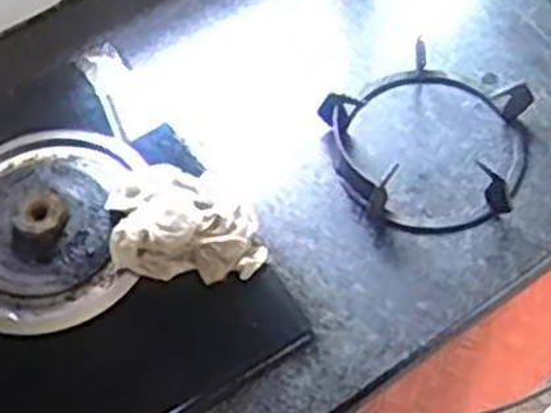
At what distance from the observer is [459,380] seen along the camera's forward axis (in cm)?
155.8

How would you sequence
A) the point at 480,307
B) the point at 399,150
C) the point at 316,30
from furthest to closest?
the point at 316,30 > the point at 399,150 > the point at 480,307

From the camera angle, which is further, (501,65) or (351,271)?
(501,65)

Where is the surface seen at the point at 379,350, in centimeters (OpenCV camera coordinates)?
(9.3, 12.9, 80.8)

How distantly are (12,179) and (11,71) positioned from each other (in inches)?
6.57

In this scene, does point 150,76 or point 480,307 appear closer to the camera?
point 480,307

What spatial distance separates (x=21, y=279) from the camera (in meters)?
0.860

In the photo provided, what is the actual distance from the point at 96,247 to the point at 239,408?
0.678 ft

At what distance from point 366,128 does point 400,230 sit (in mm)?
122

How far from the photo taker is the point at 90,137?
37.00 inches

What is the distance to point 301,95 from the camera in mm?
984

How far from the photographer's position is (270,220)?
0.886 metres

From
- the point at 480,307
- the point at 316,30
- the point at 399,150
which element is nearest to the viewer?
the point at 480,307

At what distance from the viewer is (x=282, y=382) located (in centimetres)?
80.7

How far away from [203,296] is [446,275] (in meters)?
0.229

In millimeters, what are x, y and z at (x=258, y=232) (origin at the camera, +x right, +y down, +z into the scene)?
(-16, 25, 874)

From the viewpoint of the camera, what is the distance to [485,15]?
997 millimetres

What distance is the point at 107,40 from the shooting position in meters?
1.020

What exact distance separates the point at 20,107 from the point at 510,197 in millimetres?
549

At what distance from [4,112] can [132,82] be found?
151 millimetres

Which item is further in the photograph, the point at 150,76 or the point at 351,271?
the point at 150,76

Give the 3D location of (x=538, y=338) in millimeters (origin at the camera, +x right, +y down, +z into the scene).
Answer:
(458, 231, 1550)

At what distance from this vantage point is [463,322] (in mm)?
824
